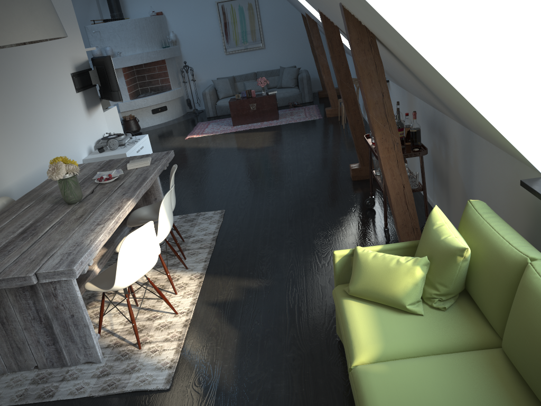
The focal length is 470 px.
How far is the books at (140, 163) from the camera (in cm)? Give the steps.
Edge pixels: (126, 165), (151, 160)
True span ≈ 23.4 cm
Span in pixels = sqrt((151 - 126)^2 + (165 - 160)^2) = 25 px
Distance from the camera = focal length * true span / span in pixels = 470 * 23.4 / 25 = 439.9 cm
